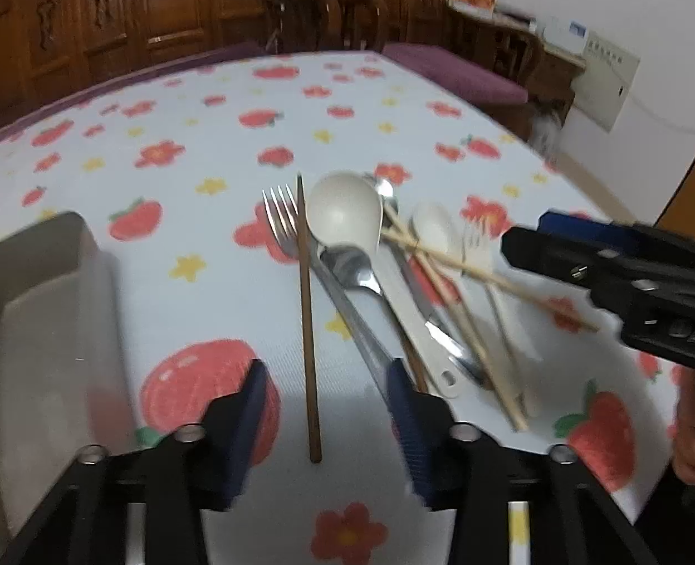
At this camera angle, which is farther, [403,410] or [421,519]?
[421,519]

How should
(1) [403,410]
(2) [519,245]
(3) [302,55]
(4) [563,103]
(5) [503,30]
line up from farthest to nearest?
(4) [563,103], (5) [503,30], (3) [302,55], (2) [519,245], (1) [403,410]

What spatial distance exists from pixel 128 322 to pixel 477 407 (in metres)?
0.22

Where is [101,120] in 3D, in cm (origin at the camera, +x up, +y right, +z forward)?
(23.7, -35.3, 36.0)

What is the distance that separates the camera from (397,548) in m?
0.13

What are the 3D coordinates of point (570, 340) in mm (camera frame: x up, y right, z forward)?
(-43, 167, 213)

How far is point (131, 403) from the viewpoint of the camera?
152 mm

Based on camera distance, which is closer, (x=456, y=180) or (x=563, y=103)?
(x=456, y=180)

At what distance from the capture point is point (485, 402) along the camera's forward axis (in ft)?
0.59

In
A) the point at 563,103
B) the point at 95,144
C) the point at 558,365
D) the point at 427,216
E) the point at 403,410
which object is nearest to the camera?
the point at 403,410

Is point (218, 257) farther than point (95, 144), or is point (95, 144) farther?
point (95, 144)

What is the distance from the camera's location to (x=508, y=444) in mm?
164

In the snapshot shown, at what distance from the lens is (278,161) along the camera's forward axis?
1.001 ft

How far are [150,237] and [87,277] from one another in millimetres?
91

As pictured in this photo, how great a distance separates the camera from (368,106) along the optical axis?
411mm

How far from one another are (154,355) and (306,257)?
118 millimetres

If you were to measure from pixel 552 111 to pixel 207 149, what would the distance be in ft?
5.58

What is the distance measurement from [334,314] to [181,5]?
1.23 metres

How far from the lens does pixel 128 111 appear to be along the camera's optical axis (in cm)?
37.6

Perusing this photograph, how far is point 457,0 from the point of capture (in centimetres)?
112.8

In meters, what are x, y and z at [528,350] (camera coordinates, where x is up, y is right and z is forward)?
(-0.046, 0.122, 0.205)

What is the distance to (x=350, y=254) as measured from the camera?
236 mm

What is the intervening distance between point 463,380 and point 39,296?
0.30 m
